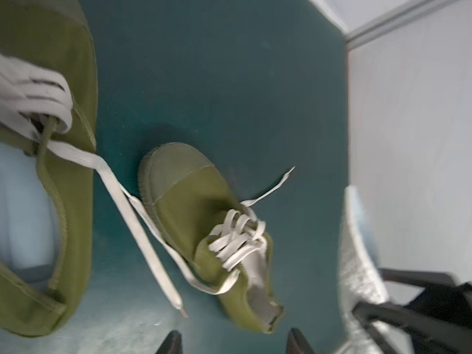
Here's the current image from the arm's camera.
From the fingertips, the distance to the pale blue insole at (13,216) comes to 19.2 cm.
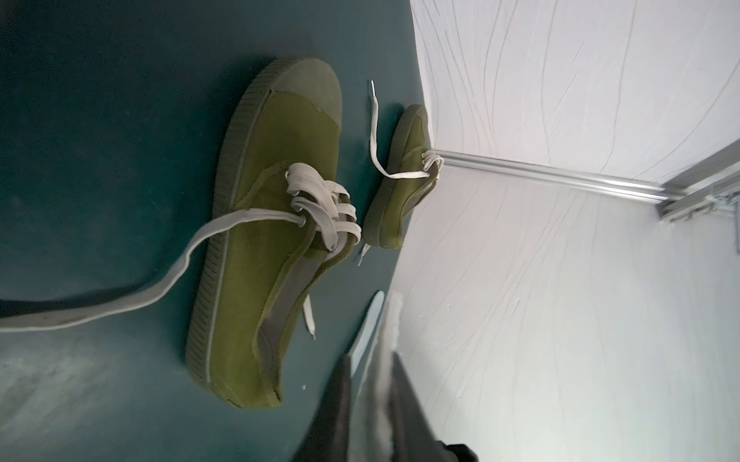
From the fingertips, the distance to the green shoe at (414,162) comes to 35.5 cm.
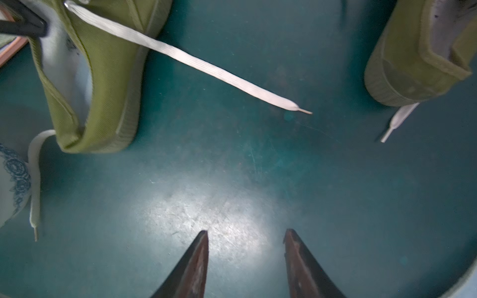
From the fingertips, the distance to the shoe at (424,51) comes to 19.6 cm.
